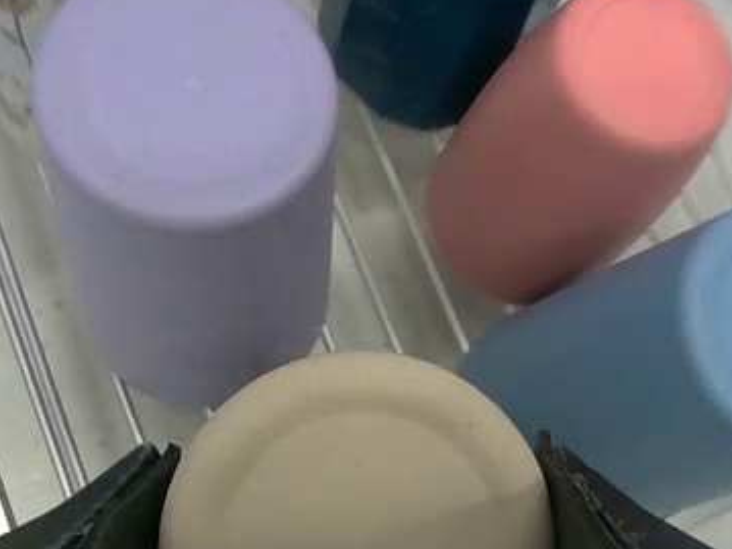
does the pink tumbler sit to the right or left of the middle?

right

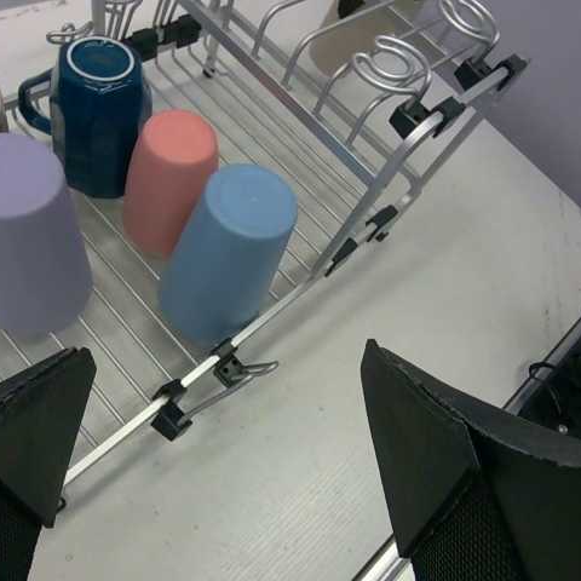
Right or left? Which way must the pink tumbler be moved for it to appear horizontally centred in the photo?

right

